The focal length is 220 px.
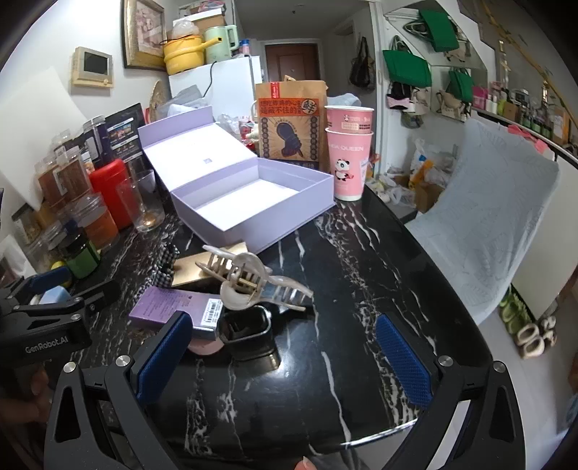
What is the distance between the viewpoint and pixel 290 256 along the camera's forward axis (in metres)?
0.300

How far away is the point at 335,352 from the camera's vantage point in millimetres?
189

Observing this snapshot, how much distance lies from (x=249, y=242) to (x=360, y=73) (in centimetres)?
232.8

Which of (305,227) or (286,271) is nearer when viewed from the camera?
(286,271)

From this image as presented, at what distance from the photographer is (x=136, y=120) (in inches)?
16.23

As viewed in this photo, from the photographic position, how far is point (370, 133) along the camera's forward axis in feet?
1.056

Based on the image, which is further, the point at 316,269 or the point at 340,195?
the point at 340,195

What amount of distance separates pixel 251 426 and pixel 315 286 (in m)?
0.168

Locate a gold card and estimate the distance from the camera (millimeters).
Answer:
(188, 271), 238 millimeters

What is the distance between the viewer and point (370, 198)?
0.413 meters

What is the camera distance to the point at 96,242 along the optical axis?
329 mm

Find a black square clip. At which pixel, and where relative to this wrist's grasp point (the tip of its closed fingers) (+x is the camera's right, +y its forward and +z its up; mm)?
[246,325], offset (-38, 75, -40)

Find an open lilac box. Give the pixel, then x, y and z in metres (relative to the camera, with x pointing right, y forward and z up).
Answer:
(253, 203), at (-0.061, 0.427, 0.086)

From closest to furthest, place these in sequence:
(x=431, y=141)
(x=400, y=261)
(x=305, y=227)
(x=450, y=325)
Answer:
(x=450, y=325), (x=400, y=261), (x=305, y=227), (x=431, y=141)

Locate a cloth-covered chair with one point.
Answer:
(488,224)

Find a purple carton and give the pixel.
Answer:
(170, 307)

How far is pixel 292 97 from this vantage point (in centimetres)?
38.5

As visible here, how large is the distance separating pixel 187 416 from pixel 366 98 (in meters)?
2.623

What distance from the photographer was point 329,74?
269.7 centimetres

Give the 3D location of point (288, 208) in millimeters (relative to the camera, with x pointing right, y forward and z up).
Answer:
(5, 316, 56)

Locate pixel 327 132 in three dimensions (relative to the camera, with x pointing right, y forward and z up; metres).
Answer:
(0.075, 0.345, 0.199)

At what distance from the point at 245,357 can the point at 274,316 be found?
5.5 centimetres
